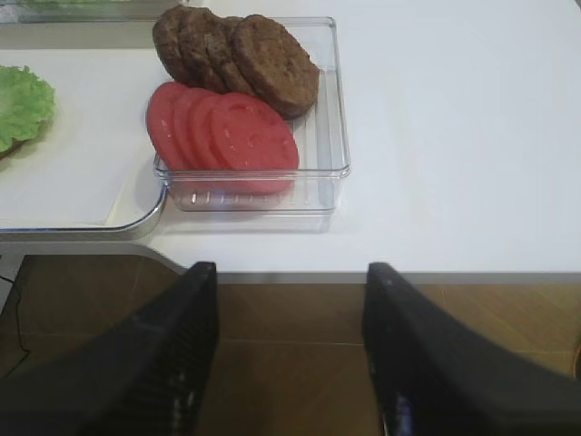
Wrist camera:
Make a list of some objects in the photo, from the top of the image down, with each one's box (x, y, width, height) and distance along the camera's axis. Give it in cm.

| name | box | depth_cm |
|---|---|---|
| brown burger patty | [153, 5, 49, 81] | 34.5 |
| brown burger patty | [179, 8, 48, 86] | 36.1 |
| brown burger patty | [231, 15, 89, 102] | 37.3 |
| brown burger patty | [205, 16, 50, 79] | 34.9 |
| white tray | [0, 16, 168, 226] | 45.5 |
| clear plastic container | [154, 17, 196, 196] | 38.5 |
| green lettuce leaf | [0, 65, 54, 88] | 38.0 |
| red tomato slice | [146, 82, 42, 88] | 31.2 |
| red tomato slice | [173, 88, 45, 81] | 31.0 |
| red tomato slice | [212, 93, 87, 100] | 33.3 |
| red tomato slice | [190, 96, 38, 74] | 30.8 |

